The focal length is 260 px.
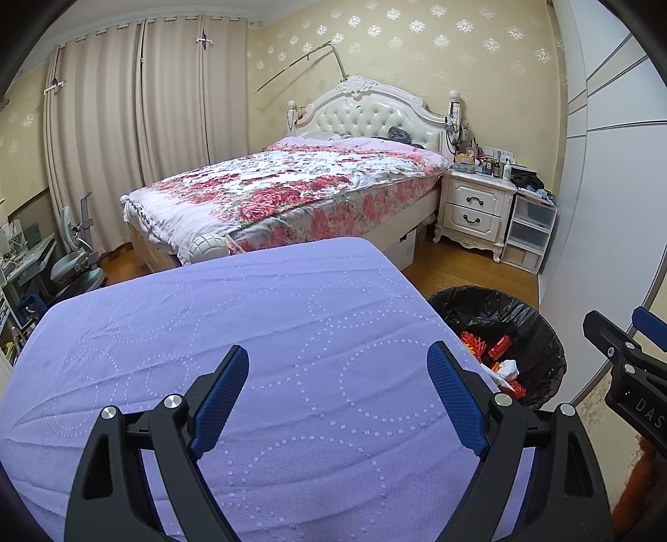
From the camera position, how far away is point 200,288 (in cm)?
34.2

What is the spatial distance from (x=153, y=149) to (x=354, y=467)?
292.5 centimetres

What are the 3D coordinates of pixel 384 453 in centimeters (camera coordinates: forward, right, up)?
(15.6, 3.5, -12.9)

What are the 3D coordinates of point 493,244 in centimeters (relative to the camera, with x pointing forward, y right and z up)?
(152.8, 108.9, 25.1)

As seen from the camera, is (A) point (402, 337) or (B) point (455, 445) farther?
(A) point (402, 337)

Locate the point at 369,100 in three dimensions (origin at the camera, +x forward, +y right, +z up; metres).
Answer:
(1.881, 0.296, 1.624)

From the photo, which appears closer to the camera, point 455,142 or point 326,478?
point 326,478

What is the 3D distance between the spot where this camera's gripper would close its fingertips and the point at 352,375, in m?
0.10

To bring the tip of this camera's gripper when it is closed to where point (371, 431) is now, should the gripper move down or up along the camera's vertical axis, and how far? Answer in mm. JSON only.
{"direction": "down", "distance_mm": 83}

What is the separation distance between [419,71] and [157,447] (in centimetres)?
247.3

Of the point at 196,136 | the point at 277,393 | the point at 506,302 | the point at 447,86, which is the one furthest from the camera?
the point at 196,136

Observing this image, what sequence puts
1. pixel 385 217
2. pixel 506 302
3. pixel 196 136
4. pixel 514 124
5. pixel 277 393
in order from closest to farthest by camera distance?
pixel 277 393, pixel 506 302, pixel 385 217, pixel 514 124, pixel 196 136

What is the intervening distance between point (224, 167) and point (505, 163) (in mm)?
2043

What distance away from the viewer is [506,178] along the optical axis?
1.41m

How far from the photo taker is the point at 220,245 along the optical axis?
0.48 meters

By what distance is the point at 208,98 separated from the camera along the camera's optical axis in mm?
2057

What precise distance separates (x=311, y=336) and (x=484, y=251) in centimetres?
184.0

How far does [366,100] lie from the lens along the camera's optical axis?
189.6cm

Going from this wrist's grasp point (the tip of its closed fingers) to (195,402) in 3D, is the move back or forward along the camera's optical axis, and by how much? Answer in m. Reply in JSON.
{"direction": "back", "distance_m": 0.061}

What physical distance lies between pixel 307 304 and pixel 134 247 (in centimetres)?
217.1

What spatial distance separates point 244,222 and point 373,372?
1.662 ft

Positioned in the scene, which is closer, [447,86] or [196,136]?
[447,86]

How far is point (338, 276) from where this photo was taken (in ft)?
1.16

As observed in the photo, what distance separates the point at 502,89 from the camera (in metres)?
1.24

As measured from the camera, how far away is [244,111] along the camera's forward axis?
251.7cm

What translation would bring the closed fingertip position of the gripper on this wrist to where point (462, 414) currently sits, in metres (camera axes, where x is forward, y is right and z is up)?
(-0.054, 0.046, -0.014)

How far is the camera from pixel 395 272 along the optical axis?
0.36 metres
